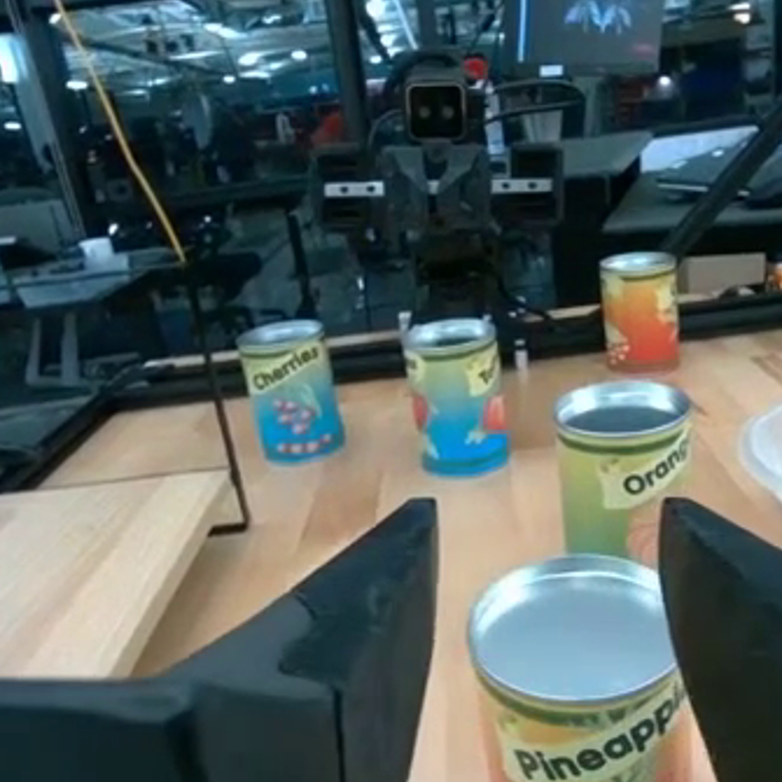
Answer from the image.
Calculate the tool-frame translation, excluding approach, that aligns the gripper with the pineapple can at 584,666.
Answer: right: 1.9 centimeters; down: 8.5 centimeters
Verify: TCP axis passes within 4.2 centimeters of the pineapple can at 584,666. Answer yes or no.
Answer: no
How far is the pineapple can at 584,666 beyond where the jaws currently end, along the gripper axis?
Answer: about 7.2 centimeters
